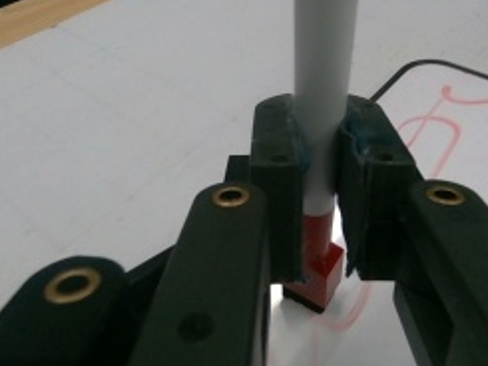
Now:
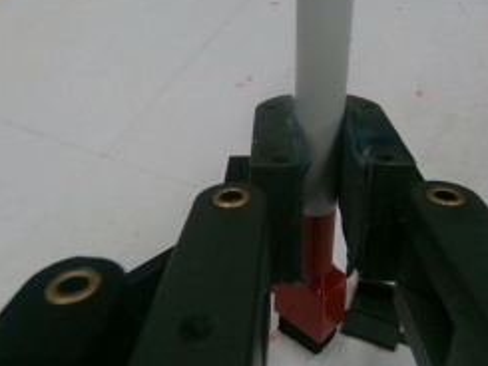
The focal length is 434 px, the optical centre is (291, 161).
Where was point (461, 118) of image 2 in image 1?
out of view
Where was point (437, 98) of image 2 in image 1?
out of view
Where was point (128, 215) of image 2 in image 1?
[388, 45]
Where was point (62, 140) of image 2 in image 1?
hidden
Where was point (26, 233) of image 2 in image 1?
hidden
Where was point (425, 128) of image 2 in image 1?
out of view
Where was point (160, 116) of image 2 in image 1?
[398, 4]
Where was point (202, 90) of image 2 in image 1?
out of view
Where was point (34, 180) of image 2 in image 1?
hidden
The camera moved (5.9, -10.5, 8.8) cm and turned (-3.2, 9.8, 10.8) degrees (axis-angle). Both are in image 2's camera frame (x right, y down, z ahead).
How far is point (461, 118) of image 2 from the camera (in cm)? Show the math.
Same point in image 1: out of view, so can't triangulate
Estimated depth: about 18.8 cm
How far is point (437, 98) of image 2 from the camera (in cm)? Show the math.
Same point in image 1: out of view, so can't triangulate
Estimated depth: about 19.7 cm
